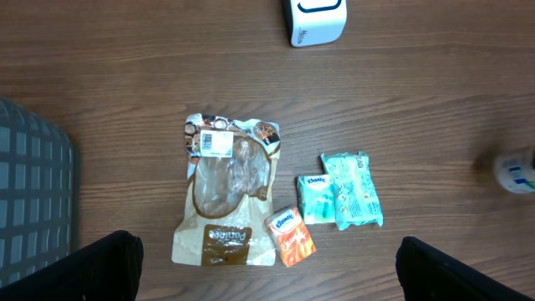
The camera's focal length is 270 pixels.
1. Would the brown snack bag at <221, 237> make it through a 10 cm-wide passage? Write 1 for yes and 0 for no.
0
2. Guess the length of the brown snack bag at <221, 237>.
21.9 cm
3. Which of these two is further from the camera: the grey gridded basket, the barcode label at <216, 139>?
the barcode label
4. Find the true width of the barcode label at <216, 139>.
4.7 cm
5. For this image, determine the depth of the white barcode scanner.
42.0 cm
